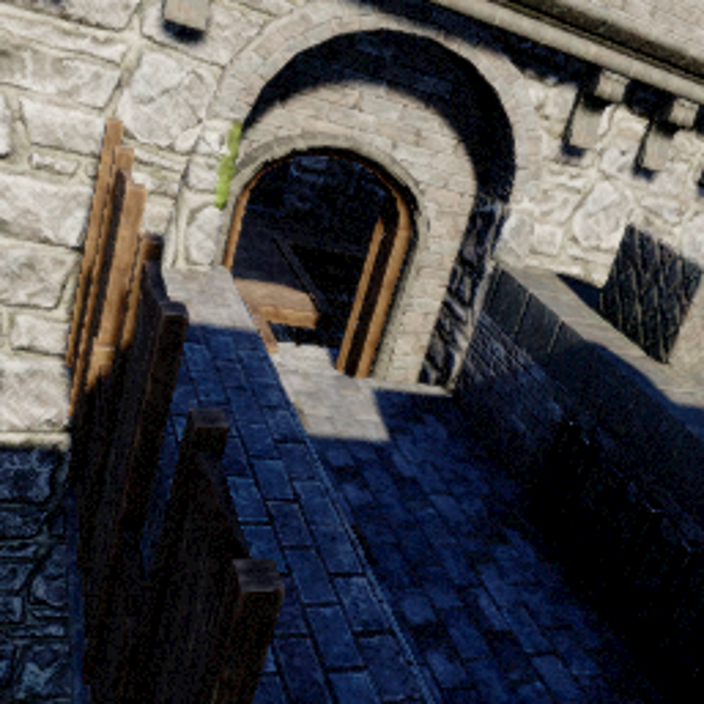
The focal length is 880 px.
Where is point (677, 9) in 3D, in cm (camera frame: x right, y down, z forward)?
(328, -346, 833)

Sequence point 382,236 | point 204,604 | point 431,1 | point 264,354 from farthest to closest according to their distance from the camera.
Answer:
point 382,236 → point 431,1 → point 264,354 → point 204,604

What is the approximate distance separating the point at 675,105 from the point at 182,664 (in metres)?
7.88

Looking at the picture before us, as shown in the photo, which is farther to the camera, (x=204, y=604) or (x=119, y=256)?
(x=119, y=256)

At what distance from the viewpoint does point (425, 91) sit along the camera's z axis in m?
9.35

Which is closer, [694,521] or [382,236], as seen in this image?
[694,521]

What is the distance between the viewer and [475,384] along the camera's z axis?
9578 mm

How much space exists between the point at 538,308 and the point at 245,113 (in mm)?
3217

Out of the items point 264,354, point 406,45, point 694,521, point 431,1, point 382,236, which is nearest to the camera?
point 694,521

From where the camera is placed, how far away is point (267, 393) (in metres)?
6.67

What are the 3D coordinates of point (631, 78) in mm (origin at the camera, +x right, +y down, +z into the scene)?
(2892, -2840, 8652)

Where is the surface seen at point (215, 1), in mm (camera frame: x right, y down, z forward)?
(-1040, -2939, 7853)

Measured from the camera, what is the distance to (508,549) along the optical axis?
291 inches

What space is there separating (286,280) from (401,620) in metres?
8.22

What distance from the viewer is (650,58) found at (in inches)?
339

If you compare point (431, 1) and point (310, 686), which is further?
point (431, 1)

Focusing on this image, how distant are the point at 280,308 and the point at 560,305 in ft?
16.4

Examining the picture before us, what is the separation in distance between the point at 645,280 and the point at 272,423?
3.88 m

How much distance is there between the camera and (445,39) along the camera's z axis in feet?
27.4

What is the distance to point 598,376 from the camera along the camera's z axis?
24.5ft

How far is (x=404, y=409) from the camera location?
31.2ft

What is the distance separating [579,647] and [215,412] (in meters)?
4.04

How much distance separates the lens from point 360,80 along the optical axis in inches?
360
